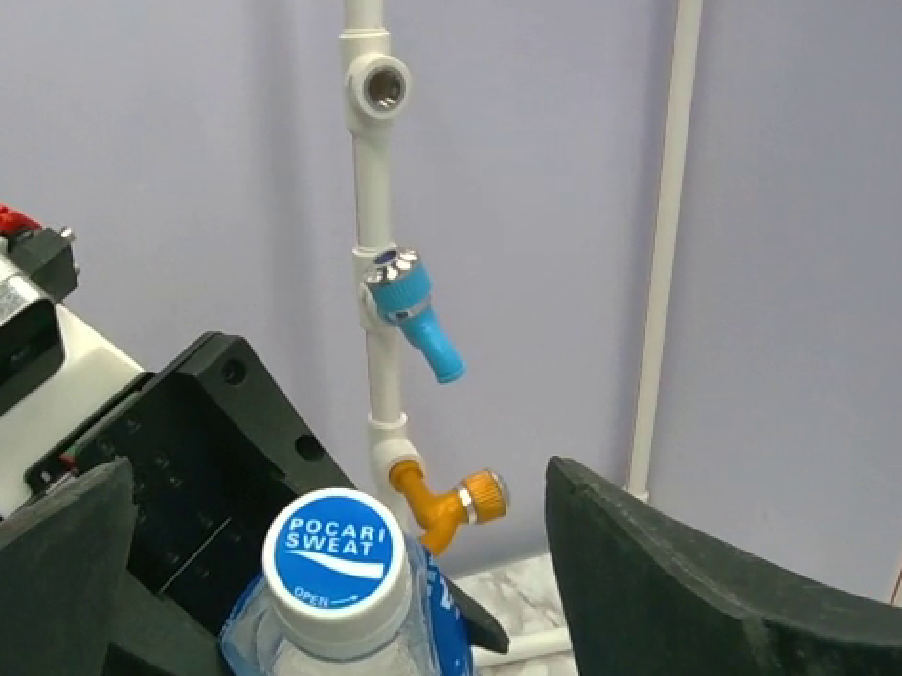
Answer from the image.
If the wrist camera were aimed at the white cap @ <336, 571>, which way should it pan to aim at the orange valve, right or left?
right
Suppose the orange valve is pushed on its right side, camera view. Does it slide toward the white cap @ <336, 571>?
yes
